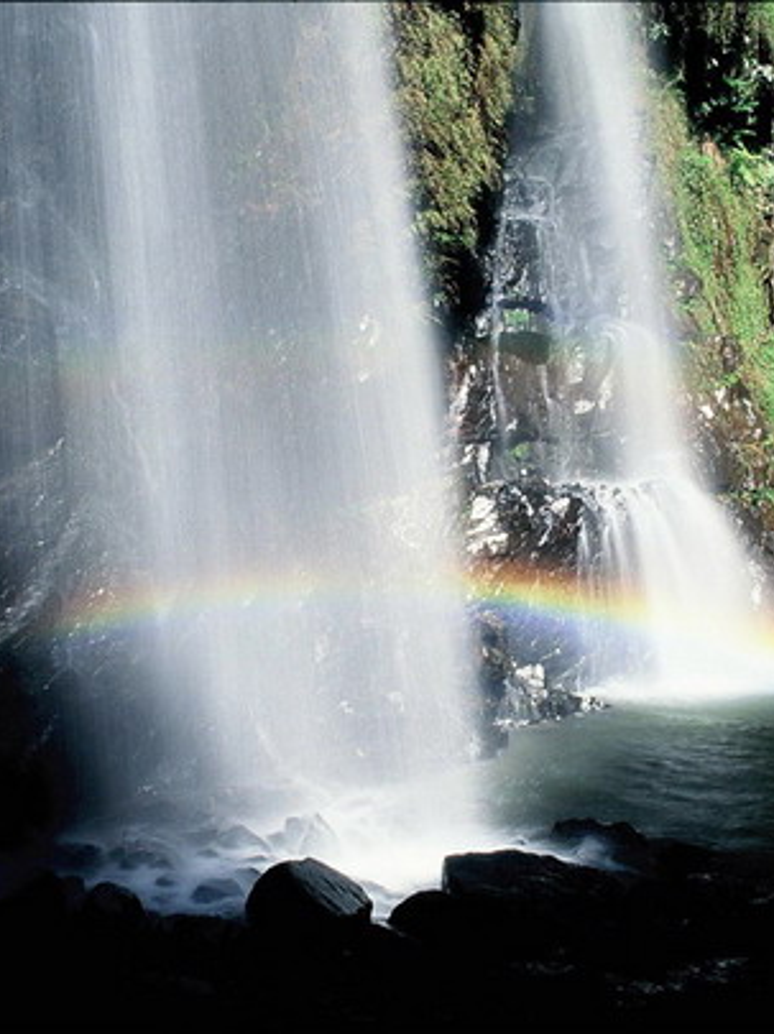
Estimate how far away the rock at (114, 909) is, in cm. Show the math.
Endpoints: (79, 910), (146, 910)
Actual size ≈ 33.3 cm
Size in pixels = 146 - 79 = 67 px
Focal length ≈ 1020 px
Depth = focal length * actual size / size in pixels = 1020 * 33.3 / 67 = 507.0 cm
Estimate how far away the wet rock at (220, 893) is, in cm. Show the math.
Endpoints: (191, 896), (239, 885)
Actual size ≈ 27.5 cm
Size in pixels = sqrt((239 - 191)^2 + (896 - 885)^2) = 49 px
Depth = focal length * actual size / size in pixels = 1020 * 27.5 / 49 = 572.4 cm
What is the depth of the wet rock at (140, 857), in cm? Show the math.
Endpoints: (108, 856), (168, 853)
Actual size ≈ 36.0 cm
Size in pixels = sqrt((168 - 108)^2 + (856 - 853)^2) = 60 px
Depth = focal length * actual size / size in pixels = 1020 * 36.0 / 60 = 612.0 cm
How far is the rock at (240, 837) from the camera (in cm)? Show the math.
Endpoints: (216, 838), (269, 842)
Actual size ≈ 33.4 cm
Size in pixels = sqrt((269 - 216)^2 + (842 - 838)^2) = 53 px
Depth = focal length * actual size / size in pixels = 1020 * 33.4 / 53 = 642.8 cm
